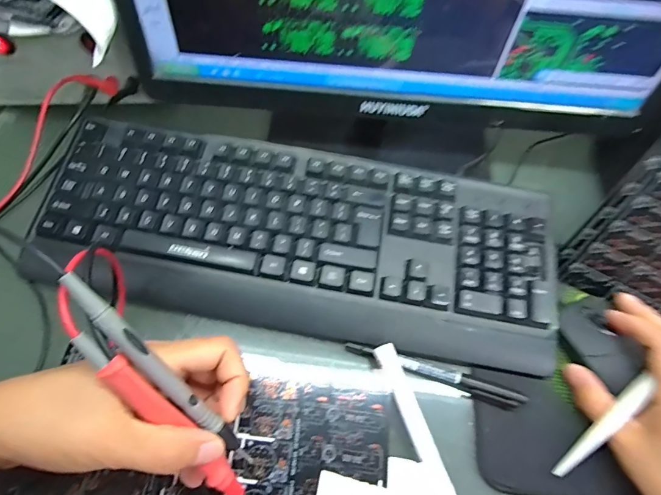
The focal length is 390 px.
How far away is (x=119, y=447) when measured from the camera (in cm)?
18.8

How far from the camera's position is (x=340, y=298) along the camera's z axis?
1.050 ft

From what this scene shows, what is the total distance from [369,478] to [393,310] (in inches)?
4.81

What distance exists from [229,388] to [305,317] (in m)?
0.110

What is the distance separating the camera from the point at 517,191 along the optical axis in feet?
1.184

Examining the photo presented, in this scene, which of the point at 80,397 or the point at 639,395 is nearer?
the point at 80,397

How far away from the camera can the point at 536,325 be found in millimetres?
318

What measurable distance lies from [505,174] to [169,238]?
0.336 meters

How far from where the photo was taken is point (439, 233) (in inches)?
13.15

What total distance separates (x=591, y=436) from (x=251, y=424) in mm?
236

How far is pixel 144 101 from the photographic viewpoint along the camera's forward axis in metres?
0.402

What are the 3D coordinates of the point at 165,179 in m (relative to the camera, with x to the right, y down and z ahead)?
(-0.145, -0.060, 0.341)

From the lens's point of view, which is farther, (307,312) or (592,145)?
(592,145)

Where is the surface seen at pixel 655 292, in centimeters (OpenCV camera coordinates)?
(27.0, 3.8, 33.7)

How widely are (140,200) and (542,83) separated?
1.144 ft

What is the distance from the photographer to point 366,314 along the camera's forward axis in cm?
32.1

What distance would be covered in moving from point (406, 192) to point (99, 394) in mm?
272

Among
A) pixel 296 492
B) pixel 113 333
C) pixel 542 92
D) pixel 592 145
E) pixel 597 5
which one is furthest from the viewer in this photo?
pixel 592 145

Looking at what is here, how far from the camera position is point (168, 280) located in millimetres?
318

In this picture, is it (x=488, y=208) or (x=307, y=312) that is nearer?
(x=307, y=312)

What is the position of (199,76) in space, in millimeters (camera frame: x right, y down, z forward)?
(-113, -147, 337)

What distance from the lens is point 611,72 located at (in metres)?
0.321

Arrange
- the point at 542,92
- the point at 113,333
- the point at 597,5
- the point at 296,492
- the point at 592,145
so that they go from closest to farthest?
the point at 113,333, the point at 296,492, the point at 597,5, the point at 542,92, the point at 592,145
